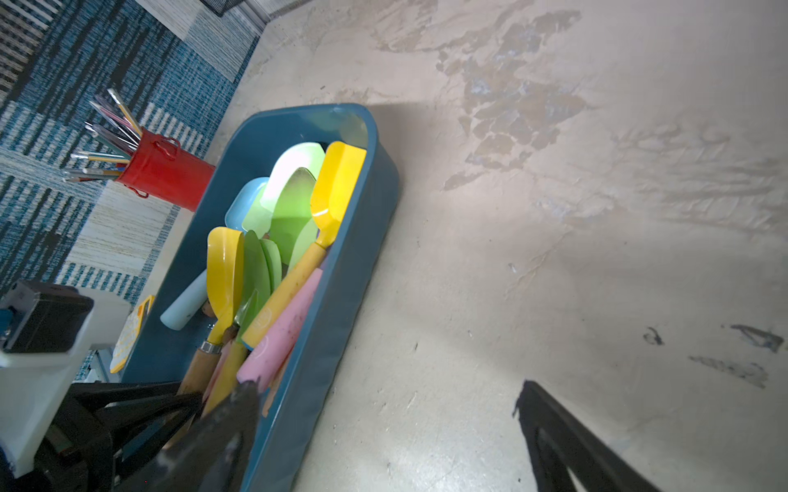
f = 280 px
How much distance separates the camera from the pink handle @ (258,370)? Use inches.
Close to 8.5 in.
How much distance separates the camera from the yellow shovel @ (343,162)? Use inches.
Close to 11.0 in.
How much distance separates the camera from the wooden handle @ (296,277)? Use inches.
Close to 10.2 in.
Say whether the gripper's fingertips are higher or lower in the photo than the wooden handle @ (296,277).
In the photo, the gripper's fingertips appear lower than the wooden handle @ (296,277).
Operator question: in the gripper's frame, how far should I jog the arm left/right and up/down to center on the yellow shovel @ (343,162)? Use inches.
You'd move 1.9 in to the left and 1.2 in up.
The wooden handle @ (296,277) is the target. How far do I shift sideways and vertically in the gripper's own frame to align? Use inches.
The in-plane displacement from the gripper axis to the wooden handle @ (296,277) amounts to 3.5 in to the left and 2.1 in down.
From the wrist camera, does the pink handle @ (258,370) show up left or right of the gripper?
Left for the pink handle @ (258,370).
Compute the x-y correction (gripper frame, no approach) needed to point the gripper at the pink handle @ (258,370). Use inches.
The in-plane displacement from the gripper axis to the pink handle @ (258,370) amounts to 4.1 in to the left and 3.5 in down.
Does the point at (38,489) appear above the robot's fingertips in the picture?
No.
